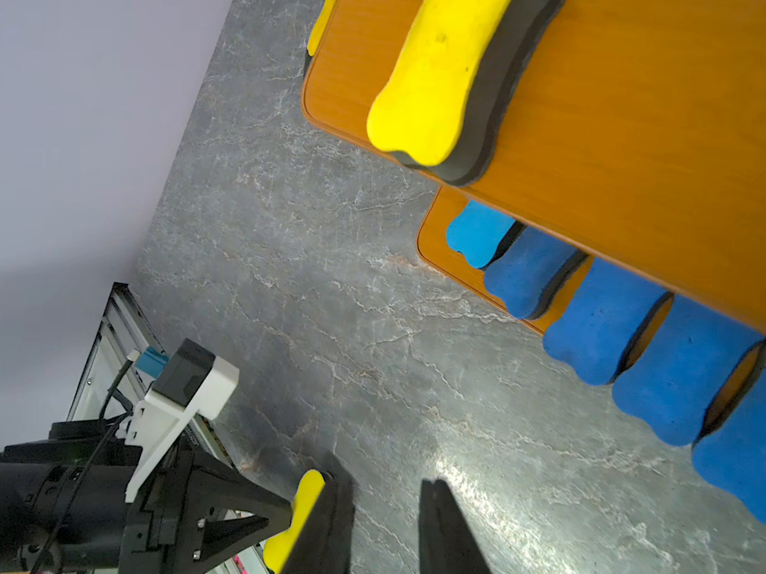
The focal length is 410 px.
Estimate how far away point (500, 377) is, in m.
0.262
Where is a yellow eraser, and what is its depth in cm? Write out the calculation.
Position in the image: (490, 6)
Opposite edges: (417, 14), (524, 59)
Size in the image = sqrt((524 - 417)^2 + (59 - 14)^2) = 116 px
Physical size: about 3.6 cm
Distance from the camera = focal length * physical size / size in the image = 410 * 3.6 / 116 = 12.7 cm
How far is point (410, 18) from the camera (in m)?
0.165
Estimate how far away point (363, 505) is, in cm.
30.8
